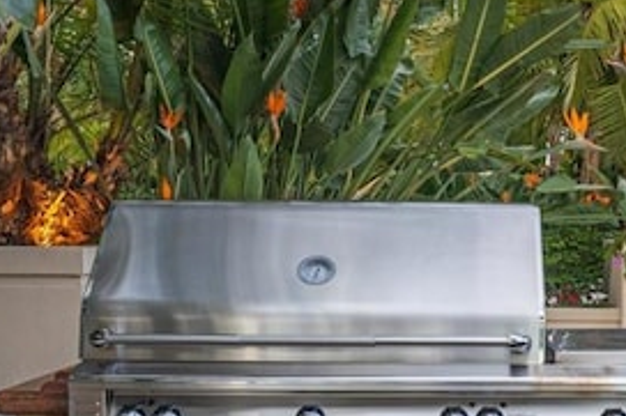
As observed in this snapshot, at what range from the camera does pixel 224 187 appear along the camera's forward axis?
12.2 feet

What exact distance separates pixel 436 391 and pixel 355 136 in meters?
1.45

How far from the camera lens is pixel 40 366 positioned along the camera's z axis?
5.33 meters

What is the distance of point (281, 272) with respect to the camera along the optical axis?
9.10ft

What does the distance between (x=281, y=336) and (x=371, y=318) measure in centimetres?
21

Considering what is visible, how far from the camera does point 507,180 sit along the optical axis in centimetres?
519

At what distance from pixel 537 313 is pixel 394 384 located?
406 mm

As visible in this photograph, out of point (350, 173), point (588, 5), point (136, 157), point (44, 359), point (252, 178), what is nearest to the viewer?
point (252, 178)

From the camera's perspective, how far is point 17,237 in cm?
573

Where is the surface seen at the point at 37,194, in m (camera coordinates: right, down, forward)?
(-1.28, -0.06, 5.79)

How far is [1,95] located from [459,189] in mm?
2170

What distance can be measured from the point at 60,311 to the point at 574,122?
236 cm

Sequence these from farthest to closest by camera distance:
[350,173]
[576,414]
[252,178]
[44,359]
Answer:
[44,359] > [350,173] > [252,178] > [576,414]

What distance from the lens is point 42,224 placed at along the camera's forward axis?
5.77m

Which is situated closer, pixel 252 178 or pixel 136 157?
pixel 252 178

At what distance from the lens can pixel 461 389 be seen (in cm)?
248

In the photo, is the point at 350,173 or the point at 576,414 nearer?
the point at 576,414

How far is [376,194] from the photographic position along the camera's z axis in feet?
15.1

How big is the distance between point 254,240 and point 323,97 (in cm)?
120

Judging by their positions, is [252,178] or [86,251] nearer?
[252,178]

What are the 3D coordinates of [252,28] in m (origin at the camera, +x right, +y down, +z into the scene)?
(-0.21, -0.62, 4.22)

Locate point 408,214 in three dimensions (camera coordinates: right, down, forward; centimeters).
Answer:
(23, 2, 283)

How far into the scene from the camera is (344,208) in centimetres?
286
